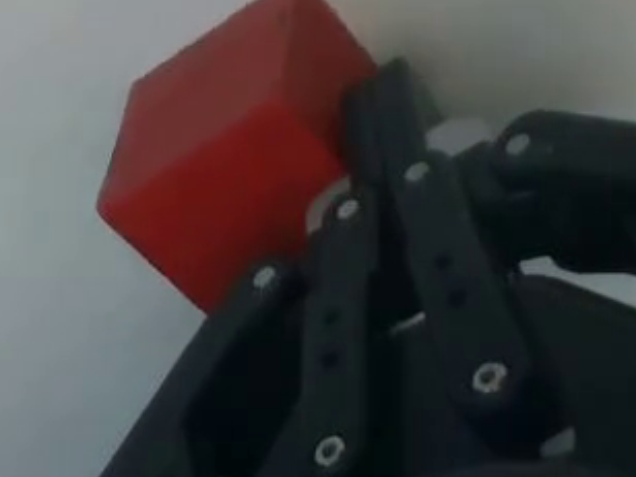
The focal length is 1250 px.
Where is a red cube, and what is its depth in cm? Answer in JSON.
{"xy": [228, 151], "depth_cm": 24.3}
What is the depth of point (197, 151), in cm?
24.4
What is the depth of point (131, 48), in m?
0.28
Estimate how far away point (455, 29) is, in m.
0.27
